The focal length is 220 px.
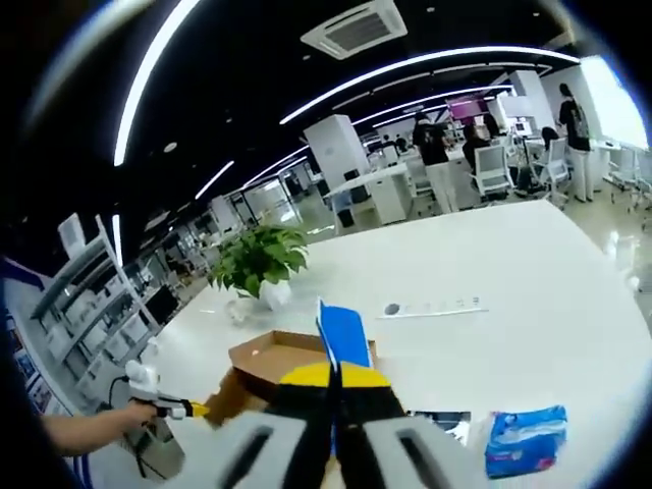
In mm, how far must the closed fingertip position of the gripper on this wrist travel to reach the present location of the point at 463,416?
269

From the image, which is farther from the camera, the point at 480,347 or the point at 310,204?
the point at 310,204

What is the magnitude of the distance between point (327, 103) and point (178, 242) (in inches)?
216.65

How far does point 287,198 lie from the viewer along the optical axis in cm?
592.9

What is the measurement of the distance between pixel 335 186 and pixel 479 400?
5846 mm

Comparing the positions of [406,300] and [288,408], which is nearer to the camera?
[288,408]

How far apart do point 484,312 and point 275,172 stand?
6350 millimetres

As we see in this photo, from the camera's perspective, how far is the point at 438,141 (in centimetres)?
212.1

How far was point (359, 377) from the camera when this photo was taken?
94mm

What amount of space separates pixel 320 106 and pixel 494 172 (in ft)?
13.700

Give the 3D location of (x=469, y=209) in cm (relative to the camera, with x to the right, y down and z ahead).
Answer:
(181.9, -72.4, 246.0)

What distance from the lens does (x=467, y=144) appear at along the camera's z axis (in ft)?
6.295

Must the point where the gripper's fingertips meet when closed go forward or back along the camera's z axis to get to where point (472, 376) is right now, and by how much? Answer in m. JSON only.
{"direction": "forward", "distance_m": 0.146}

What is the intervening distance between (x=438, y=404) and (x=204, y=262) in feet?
20.834

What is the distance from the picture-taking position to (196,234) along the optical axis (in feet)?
17.915

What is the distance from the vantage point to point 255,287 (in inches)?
24.92

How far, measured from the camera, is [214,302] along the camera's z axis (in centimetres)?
115.7

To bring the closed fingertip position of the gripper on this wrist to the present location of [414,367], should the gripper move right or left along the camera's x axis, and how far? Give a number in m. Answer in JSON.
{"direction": "right", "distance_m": 0.137}

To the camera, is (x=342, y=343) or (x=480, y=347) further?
(x=480, y=347)

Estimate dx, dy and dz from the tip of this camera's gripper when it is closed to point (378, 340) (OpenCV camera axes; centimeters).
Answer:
(8.5, 12.0, 32.5)

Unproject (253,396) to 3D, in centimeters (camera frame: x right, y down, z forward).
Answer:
(-19.9, 32.6, 42.2)

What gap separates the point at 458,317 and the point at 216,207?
673.3cm

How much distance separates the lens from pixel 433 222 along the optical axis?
0.865 meters

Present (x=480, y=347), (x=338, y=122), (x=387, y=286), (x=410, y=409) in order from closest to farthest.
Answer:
1. (x=410, y=409)
2. (x=480, y=347)
3. (x=387, y=286)
4. (x=338, y=122)

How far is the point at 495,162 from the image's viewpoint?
173.8 centimetres

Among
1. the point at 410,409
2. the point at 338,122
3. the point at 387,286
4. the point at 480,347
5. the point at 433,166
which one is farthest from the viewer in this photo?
the point at 338,122

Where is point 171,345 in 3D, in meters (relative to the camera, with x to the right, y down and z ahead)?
(-0.899, 0.458, 0.865)
